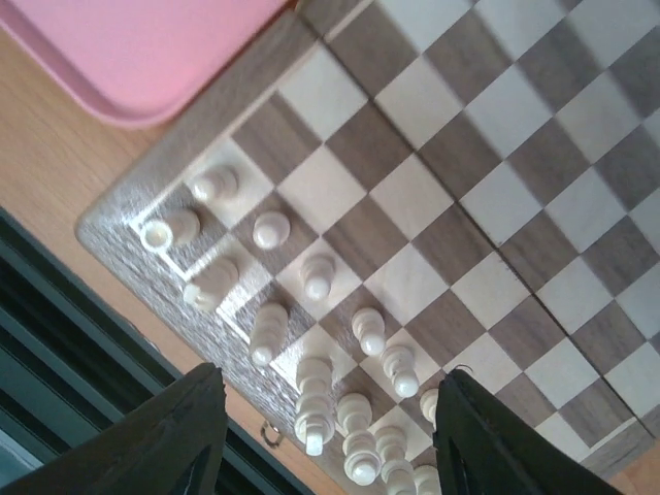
### Does the end effector have to travel left to line up with the pink tray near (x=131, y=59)? True or false?
true

### gripper pushed 0.1 m where it points... still short of the pink tray? True or false?
true

